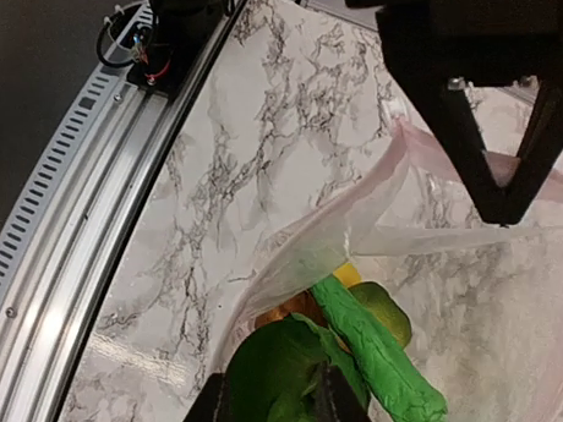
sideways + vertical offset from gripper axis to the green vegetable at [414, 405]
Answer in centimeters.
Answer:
Move 7.2cm right and 8.9cm down.
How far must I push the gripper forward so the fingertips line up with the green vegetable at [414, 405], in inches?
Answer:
1.9in along the approach axis.
